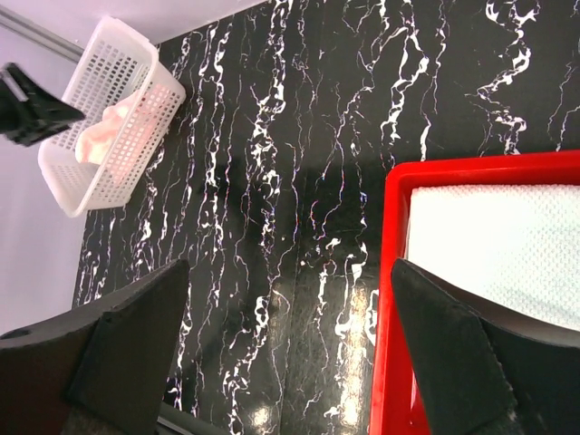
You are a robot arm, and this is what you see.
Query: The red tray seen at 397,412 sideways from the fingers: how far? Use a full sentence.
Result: The off-center distance of the red tray seen at 397,412 from the gripper centerline is 10.4 cm to the right.
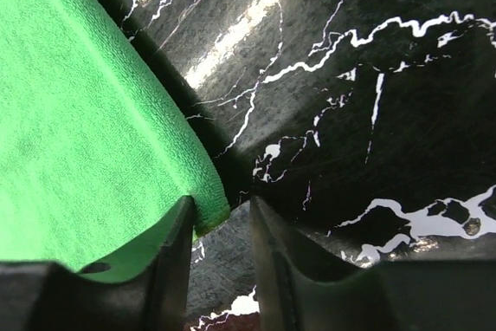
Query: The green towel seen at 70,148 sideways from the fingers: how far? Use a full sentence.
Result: The off-center distance of the green towel seen at 70,148 from the gripper centerline is 8.8 cm to the left.
